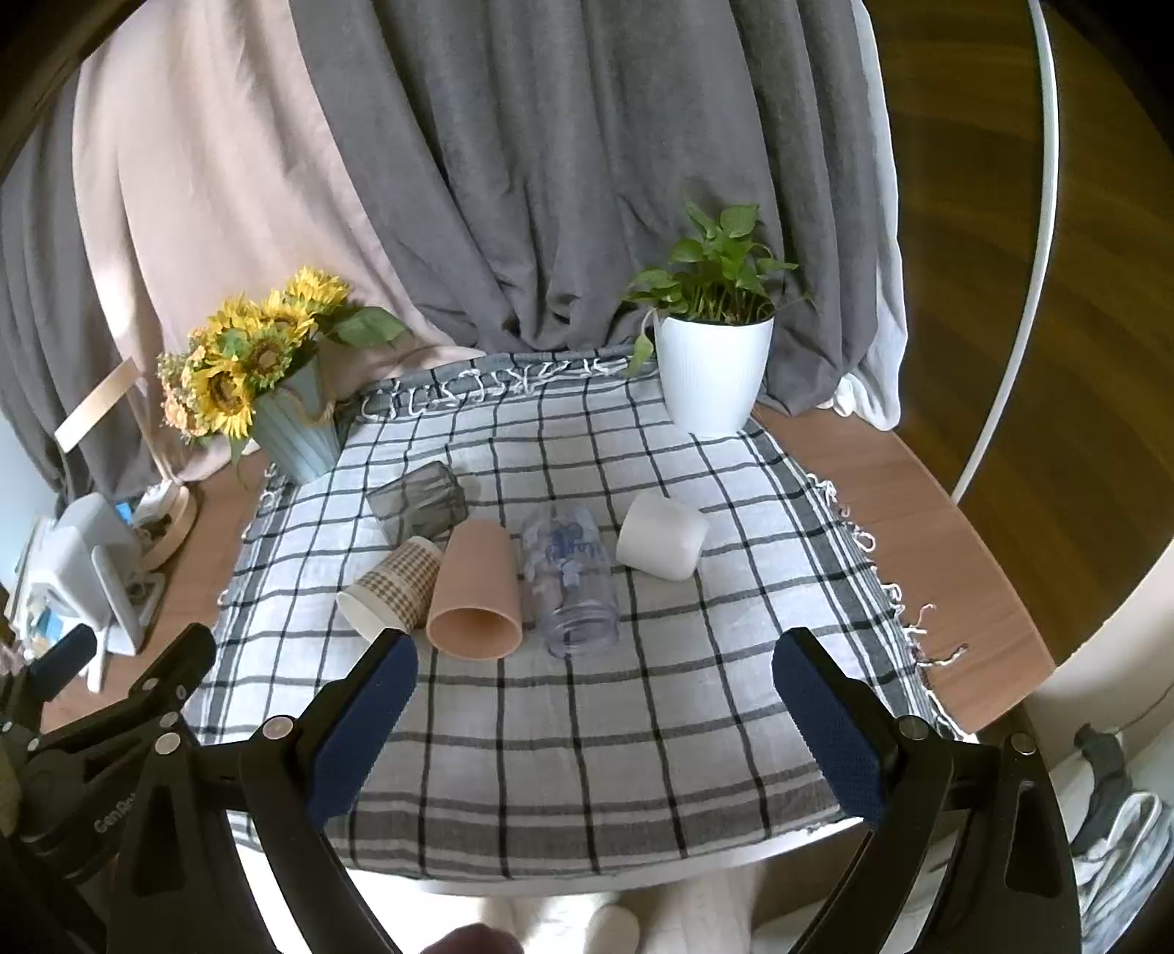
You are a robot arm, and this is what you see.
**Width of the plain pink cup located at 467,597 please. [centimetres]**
6.6 cm

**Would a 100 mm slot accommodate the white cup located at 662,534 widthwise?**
yes

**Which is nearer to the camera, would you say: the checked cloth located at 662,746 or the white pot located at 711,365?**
the checked cloth

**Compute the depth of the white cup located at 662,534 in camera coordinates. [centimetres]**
36.1 cm

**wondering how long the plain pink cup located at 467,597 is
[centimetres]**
12.0 cm

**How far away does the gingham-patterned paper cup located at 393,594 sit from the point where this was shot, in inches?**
13.2 in

